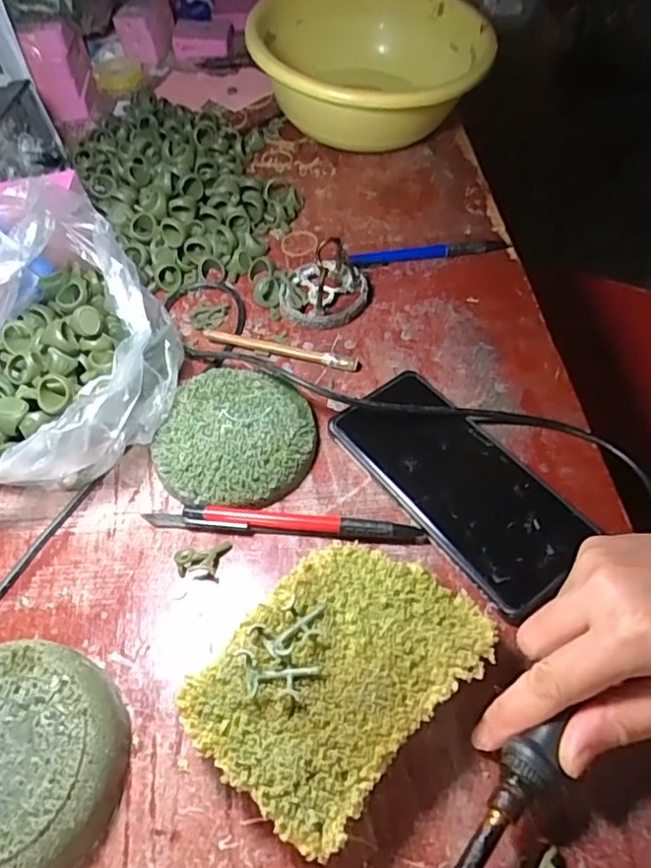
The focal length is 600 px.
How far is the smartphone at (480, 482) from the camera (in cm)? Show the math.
Edges: (373, 392), (560, 587)
True size parallel to the image plane ~ 16.4 cm
Apparent size = sqrt((560 - 373)**2 + (587 - 392)**2) = 270 px
Depth = focal length * true size / apparent size = 600 * 16.4 / 270 = 36.4 cm
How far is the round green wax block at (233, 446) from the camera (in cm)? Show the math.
Edges: (150, 444), (317, 444)
True size parallel to the image plane ~ 10.8 cm
Apparent size = 317 - 150 = 167 px
Depth = focal length * true size / apparent size = 600 * 10.8 / 167 = 38.8 cm
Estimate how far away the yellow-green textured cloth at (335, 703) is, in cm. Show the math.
Edges: (473, 600), (262, 819)
True size parallel to the image plane ~ 14.8 cm
Apparent size = sqrt((473 - 262)**2 + (819 - 600)**2) = 304 px
Depth = focal length * true size / apparent size = 600 * 14.8 / 304 = 29.2 cm
